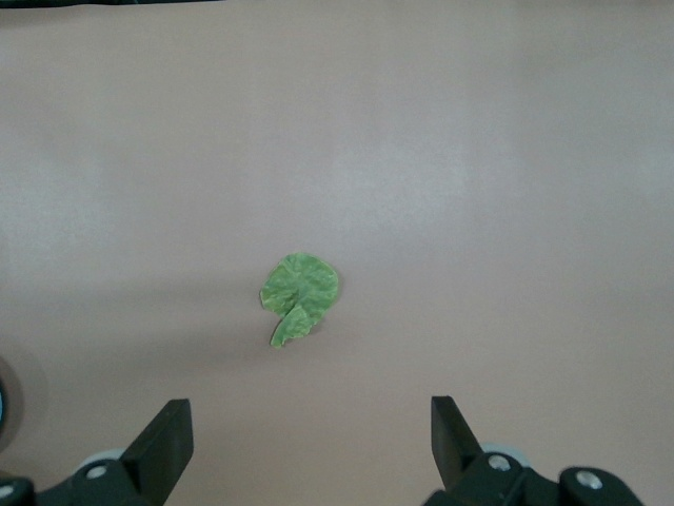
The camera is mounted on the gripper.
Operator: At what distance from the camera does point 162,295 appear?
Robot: 23.9 inches
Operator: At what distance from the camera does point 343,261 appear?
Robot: 24.1 inches
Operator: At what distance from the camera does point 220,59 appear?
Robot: 23.2 inches
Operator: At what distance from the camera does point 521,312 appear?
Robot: 24.6 inches
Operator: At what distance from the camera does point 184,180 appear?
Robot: 23.6 inches
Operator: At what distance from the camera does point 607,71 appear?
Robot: 23.9 inches
